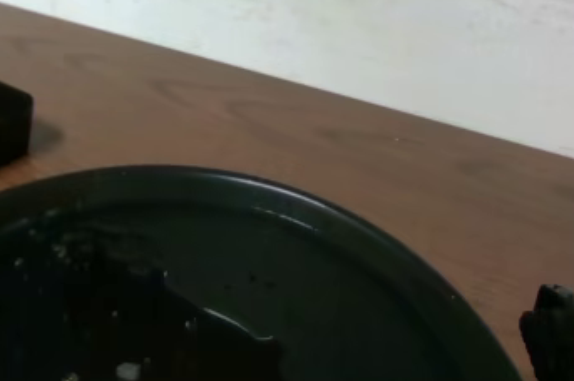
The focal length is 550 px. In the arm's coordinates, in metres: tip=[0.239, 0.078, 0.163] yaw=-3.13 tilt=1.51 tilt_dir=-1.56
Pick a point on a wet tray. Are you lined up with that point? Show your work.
Wet tray: at (352, 294)
Where the gripper would land if it went straight down: below the picture
Offset right in the picture ≈ 0.085 m
Offset up in the picture ≈ 0.191 m
Picture right, in the arm's axes = (cos(yaw), sin(yaw)) = (cos(-3.13), sin(-3.13)) = (-1.000, -0.012)
Picture up, in the arm's axes = (-sin(yaw), cos(yaw)) = (0.012, -1.000)
Move = offset right · picture right + offset up · picture up = 0.085 · (-1.000, -0.012) + 0.191 · (0.012, -1.000) = (-0.083, -0.192) m
Goal = tip + move = (0.239, 0.078) + (-0.083, -0.192) = (0.156, -0.114) m
Distance to move = √((-0.083)² + (-0.192)²) = 0.209 m
Lined up (within 0.02 m)? 0.209 ≥ 0.02, so no
